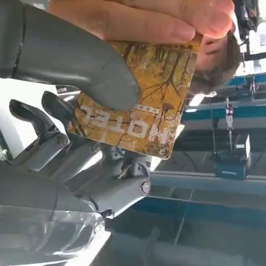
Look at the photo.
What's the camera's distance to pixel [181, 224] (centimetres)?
Depth: 237.2 cm.
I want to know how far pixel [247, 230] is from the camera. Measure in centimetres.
Pixel [247, 230] sits about 211.5 cm away.
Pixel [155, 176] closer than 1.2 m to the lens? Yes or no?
no
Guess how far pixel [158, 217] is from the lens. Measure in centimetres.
Roughly 254.0 cm from the viewpoint.
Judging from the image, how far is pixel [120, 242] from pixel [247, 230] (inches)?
It's about 46.8 in.
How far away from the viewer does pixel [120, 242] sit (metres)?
Approximately 2.343 m.
